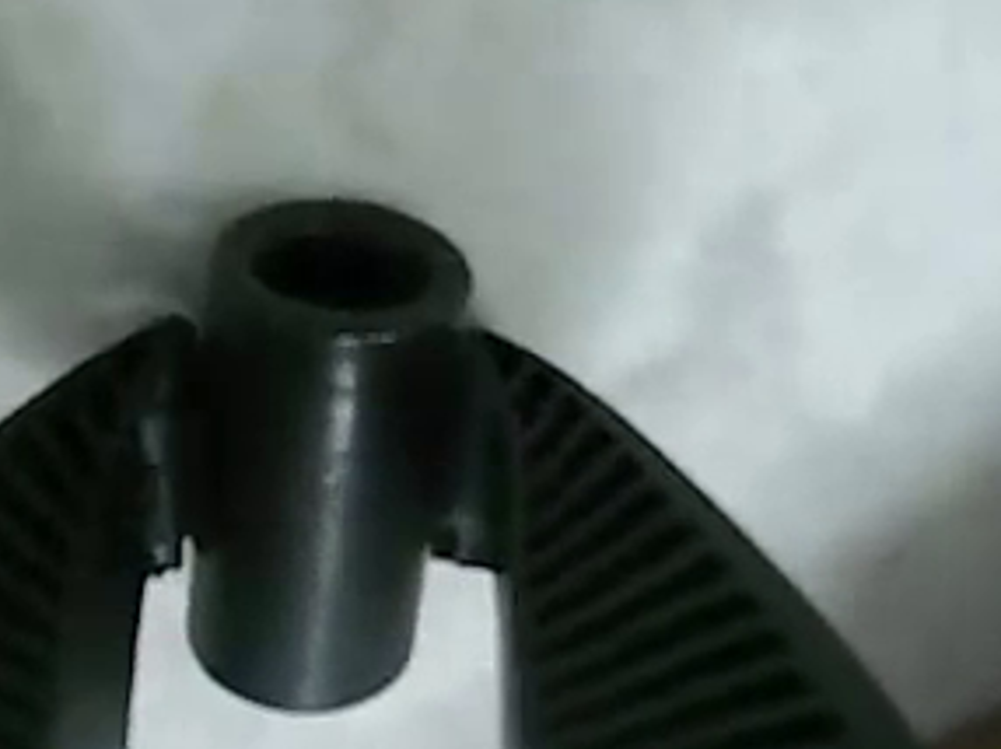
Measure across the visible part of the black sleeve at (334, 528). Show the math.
Actual span ≈ 4.3 cm
Opposite edges: (334, 201), (334, 708)
Span in pixels = 708 - 201 = 507 px
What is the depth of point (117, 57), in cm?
13.1
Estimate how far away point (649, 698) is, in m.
0.09
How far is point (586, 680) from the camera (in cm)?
9.1
